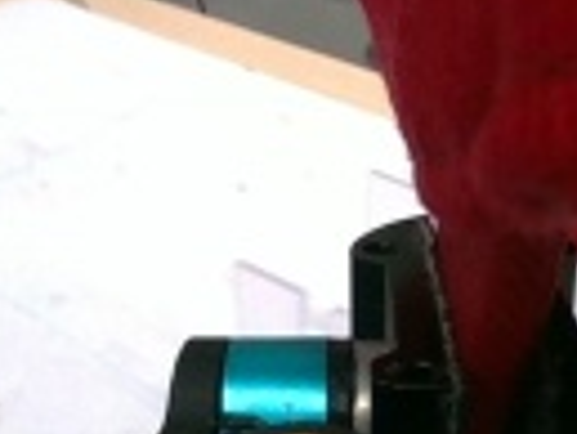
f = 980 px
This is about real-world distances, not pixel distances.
How long would a straight line from the spot at pixel (234, 239) to the spot at pixel (127, 131) be? Reply in plain English. About 11.2 centimeters, straight-line.
Work out how far the spot at pixel (234, 239) is from the camera's viewpoint. Reply in plain English. About 40.6 centimeters.
Guess how far the spot at pixel (342, 69) is from the lens. Reply in plain English. Depth: 56.6 centimeters.
Which one is closer to the lens, the spot at pixel (521, 140) or the spot at pixel (131, 29), in this image? Reply in plain English. The spot at pixel (521, 140) sits closer.
Would you say the spot at pixel (127, 131) lies more than 36 centimeters from where the camera is? True or false? True.
what is distance of the spot at pixel (489, 288) to the camera
Reply in plain English. Somewhere near 8.1 centimeters.
Depth to the spot at pixel (400, 2), please. Reply in plain English. Roughly 8.6 centimeters from the viewpoint.
